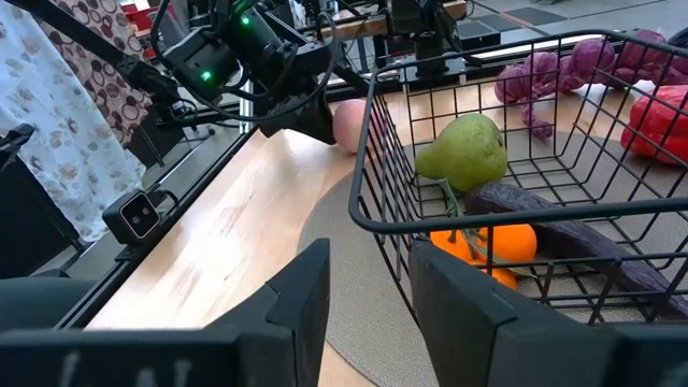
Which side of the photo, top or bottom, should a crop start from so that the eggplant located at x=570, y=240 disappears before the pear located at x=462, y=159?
bottom
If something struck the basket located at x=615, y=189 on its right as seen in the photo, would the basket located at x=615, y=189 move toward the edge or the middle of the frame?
the middle
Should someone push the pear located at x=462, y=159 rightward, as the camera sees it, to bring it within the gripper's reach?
no
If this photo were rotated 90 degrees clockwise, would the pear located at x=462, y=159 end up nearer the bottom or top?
bottom
